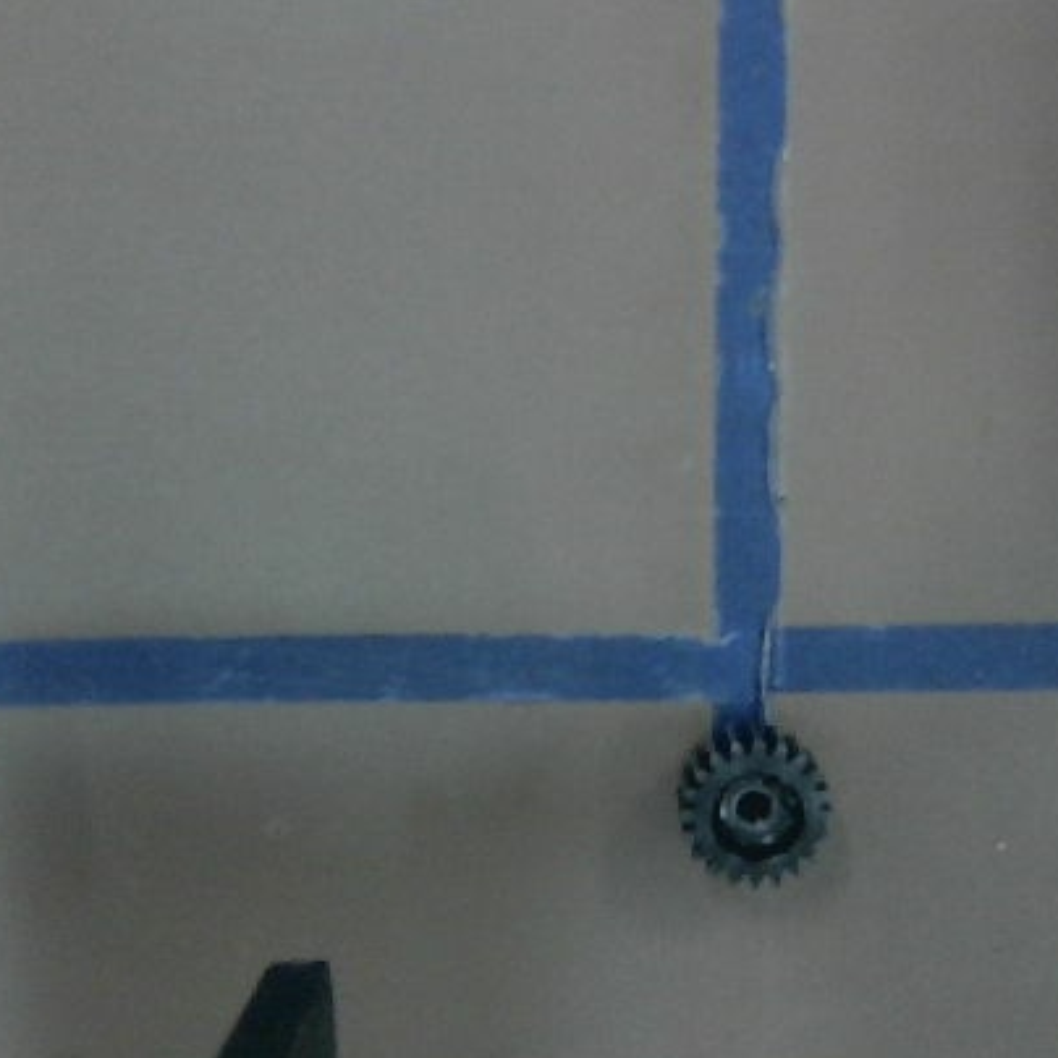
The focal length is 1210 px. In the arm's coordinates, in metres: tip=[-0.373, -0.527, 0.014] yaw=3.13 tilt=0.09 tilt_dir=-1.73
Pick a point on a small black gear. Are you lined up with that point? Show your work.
Small black gear: pixel (755, 802)
Where the gripper would land: (682, 919)
Offset right in the picture: about 0.011 m
Offset up in the picture: about 0.019 m
Picture right, in the arm's axes = (cos(yaw), sin(yaw)) = (cos(3.13), sin(3.13)) = (-1.000, 0.012)
Picture up, in the arm's axes = (-sin(yaw), cos(yaw)) = (-0.012, -1.000)
Move = offset right * picture right + offset up * picture up = 0.011 * (-1.000, 0.012) + 0.019 * (-0.012, -1.000) = (-0.011, -0.019) m
Goal = tip + move = (-0.373, -0.527) + (-0.011, -0.019) = (-0.384, -0.546) m
Length of the move = sqrt((-0.011)^2 + (-0.019)^2) = 0.022 m
Lined up (within 0.02 m)? 0.022 >= 0.02, so no
